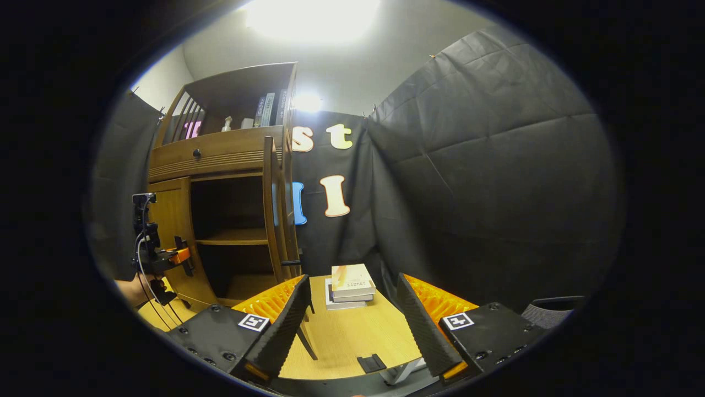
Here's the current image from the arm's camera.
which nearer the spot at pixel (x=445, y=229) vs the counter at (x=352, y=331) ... counter at (x=352, y=331)
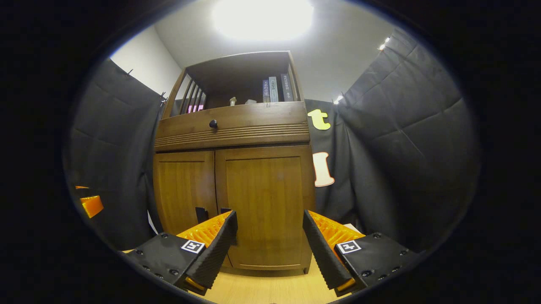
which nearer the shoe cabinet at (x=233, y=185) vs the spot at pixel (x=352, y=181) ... shoe cabinet at (x=233, y=185)
